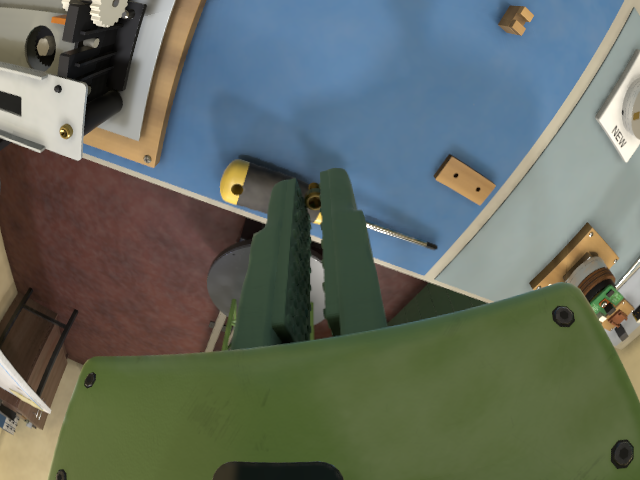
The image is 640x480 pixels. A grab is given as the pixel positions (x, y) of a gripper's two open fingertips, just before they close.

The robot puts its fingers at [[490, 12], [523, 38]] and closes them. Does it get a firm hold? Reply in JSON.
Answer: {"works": true}

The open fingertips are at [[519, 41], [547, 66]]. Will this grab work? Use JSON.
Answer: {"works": false, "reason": "misses"}

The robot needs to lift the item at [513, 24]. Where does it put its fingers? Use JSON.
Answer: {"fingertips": [[495, 5], [526, 33]]}

